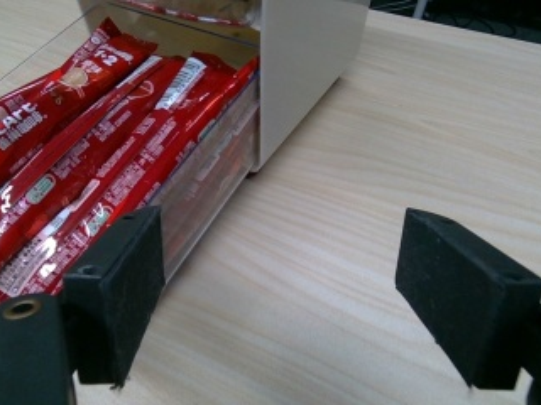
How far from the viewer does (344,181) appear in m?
0.242

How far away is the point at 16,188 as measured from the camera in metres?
0.133

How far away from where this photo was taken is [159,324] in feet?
0.583

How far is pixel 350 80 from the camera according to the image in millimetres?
314

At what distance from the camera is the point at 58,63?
0.195 metres

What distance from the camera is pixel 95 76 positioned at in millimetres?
180

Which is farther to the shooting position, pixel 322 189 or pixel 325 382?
pixel 322 189

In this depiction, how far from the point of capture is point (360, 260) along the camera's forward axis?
0.205m

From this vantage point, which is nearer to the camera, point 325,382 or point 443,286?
point 443,286

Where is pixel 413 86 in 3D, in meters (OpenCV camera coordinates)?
(0.117, -0.095, 0.310)

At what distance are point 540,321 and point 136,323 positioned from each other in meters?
0.078

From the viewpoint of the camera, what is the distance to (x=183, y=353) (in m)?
0.170

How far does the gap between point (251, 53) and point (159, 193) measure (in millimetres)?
83

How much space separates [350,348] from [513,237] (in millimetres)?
120

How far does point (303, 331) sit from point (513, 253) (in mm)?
127

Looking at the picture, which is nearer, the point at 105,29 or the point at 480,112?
the point at 105,29

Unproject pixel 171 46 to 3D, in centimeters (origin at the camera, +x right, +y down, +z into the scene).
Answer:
(-5.4, -8.5, 19.7)

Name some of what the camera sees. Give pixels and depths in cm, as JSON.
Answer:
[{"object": "sachets", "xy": [48, 184], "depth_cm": 13.9}]
